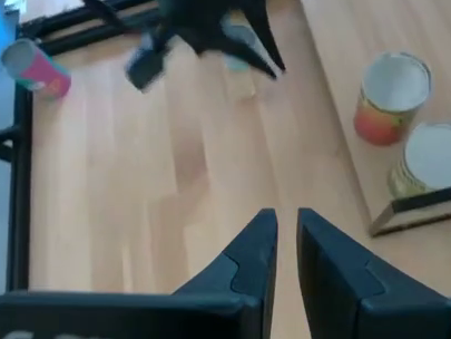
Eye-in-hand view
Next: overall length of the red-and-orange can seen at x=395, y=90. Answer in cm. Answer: I'd guess 11 cm.
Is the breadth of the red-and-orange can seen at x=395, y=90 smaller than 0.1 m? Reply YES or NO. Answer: YES
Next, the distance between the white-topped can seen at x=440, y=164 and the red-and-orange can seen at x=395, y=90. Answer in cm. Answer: That's roughly 8 cm.
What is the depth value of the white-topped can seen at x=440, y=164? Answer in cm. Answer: Its depth is about 33 cm.
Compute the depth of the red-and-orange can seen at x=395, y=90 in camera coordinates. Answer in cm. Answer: Estimated at 36 cm.
